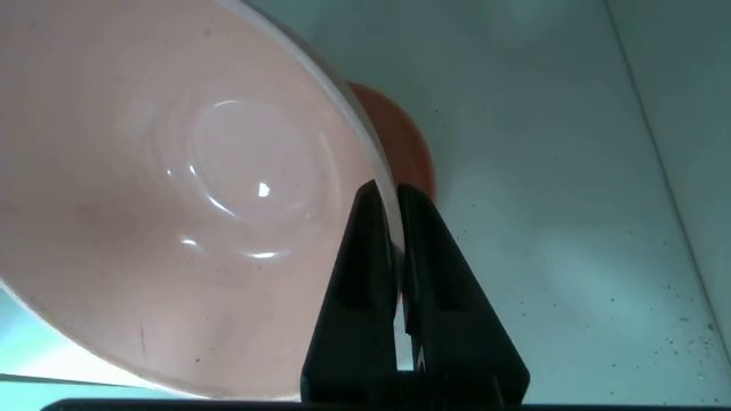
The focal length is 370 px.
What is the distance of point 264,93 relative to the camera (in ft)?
0.44

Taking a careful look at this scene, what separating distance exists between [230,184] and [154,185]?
0.03 metres

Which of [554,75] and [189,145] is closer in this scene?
[189,145]

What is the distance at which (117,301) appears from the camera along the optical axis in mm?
157

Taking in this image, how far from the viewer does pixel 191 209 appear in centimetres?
16.6

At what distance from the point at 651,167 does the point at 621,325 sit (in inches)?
3.68

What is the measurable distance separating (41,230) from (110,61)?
0.07 metres

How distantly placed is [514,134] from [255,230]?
0.17 metres

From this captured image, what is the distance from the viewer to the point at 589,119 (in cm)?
22.6

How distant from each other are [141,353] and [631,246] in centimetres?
23.2

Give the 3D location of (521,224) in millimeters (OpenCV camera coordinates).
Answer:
(84, 9, 200)

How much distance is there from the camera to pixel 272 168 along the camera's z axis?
0.15 m

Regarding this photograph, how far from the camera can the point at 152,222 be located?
0.17 meters

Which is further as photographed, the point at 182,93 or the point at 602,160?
the point at 602,160

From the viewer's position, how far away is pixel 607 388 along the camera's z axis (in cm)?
15.5

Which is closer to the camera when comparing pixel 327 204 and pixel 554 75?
pixel 327 204

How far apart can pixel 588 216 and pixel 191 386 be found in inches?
8.10

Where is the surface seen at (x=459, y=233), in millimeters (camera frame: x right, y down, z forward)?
(52, 14, 203)

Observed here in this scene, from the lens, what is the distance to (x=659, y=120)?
0.635 feet

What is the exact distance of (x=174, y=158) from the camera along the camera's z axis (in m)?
0.16

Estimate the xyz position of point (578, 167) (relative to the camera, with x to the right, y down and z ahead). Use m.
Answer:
(0.122, -0.023, 0.211)
